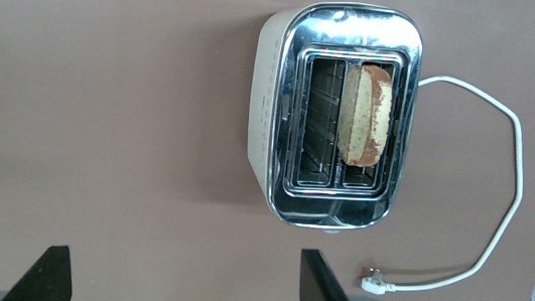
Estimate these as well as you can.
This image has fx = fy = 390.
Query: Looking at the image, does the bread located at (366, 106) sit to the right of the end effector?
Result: yes
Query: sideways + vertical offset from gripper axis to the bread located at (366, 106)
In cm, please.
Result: right by 16.1 centimetres, up by 4.3 centimetres
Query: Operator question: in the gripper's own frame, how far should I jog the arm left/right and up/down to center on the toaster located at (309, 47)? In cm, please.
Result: right by 10.9 centimetres, up by 10.1 centimetres
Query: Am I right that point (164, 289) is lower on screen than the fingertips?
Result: yes
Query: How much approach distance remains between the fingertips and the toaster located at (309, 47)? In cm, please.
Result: roughly 24.5 centimetres
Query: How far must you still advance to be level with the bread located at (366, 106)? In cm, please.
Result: roughly 22.4 centimetres
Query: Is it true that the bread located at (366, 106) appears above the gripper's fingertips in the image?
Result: yes
